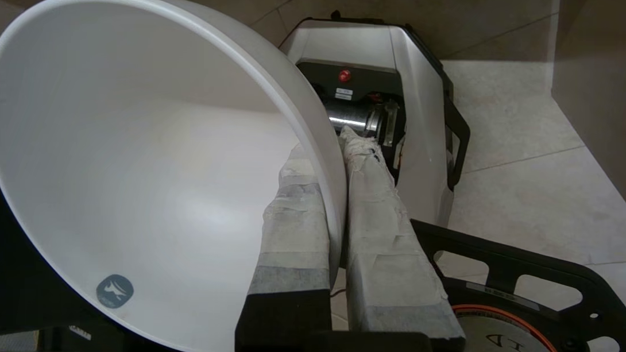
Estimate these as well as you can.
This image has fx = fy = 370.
How far is point [456, 77] from where the picture was taken, in m? Roughly is fine. Leave out the unit.
1.01

How far is the tiled floor located at [536, 187] from where the picture was taken, in m? Roughly is fine. Leave out the unit.
1.03

How far is point [450, 127] from where the picture was taken, in m? Roughly is fine. Leave out the unit.
0.86

How far is point [536, 95] from where the picture was taken, in m? Roughly is fine. Leave out the unit.
0.95

How far is point [608, 245] from where the picture was taken, in m? Roughly is fine. Leave out the unit.
1.02

How far is point [546, 227] from where the picture was taken, in m? Roughly is fine. Leave out the unit.
1.07

Depth reading at point [570, 35], in m? Roughly is fine. Leave out the unit.
0.68

